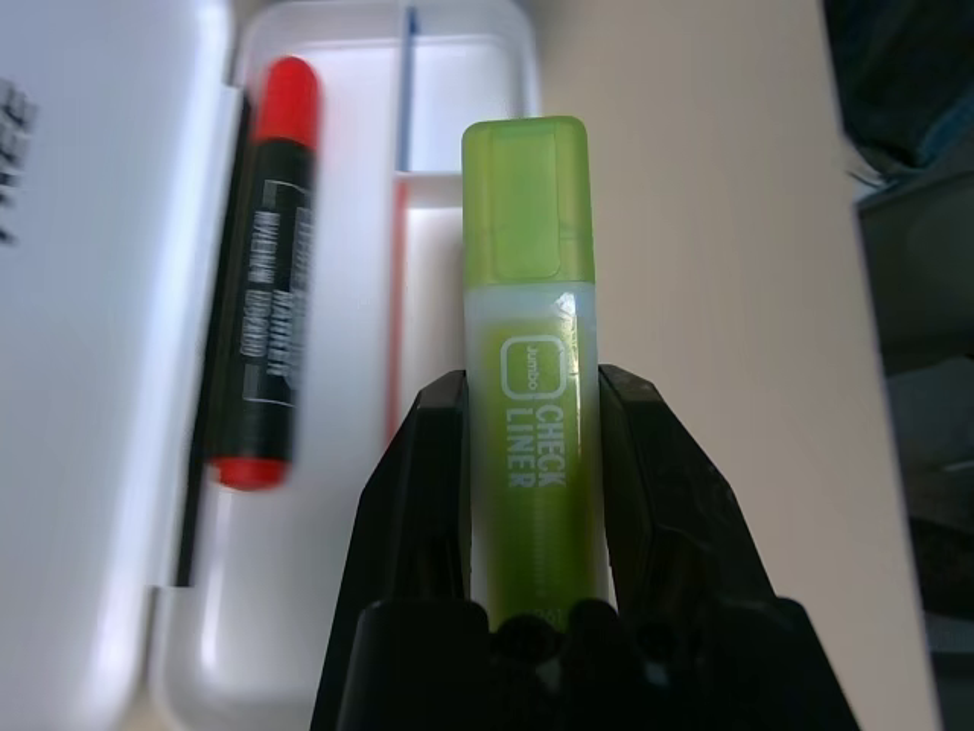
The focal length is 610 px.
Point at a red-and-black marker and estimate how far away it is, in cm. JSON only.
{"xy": [259, 373], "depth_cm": 14.3}
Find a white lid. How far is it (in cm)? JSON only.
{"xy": [116, 197], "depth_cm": 14.0}
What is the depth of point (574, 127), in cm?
11.6
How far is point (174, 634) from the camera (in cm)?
13.3
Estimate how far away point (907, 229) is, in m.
0.312
